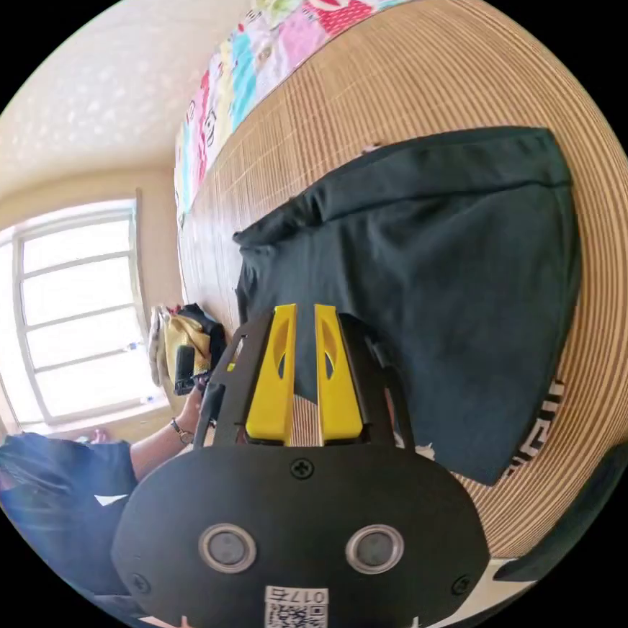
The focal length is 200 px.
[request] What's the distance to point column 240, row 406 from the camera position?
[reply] about 6.5 centimeters
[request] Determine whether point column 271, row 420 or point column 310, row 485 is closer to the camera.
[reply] point column 310, row 485
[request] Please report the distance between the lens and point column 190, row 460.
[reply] about 4.2 centimeters
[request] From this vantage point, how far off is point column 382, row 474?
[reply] about 4.3 centimeters
